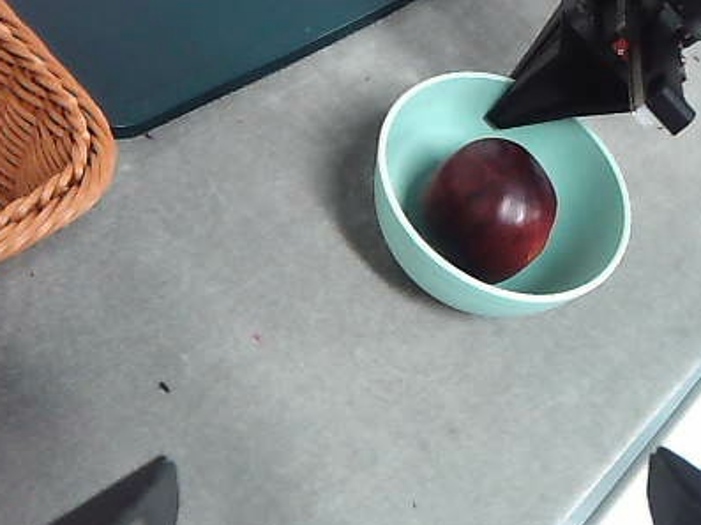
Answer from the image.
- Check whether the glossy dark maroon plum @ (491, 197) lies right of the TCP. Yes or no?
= Yes
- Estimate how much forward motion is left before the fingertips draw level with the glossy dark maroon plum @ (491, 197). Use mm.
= 231
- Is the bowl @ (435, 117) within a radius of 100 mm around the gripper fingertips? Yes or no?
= No
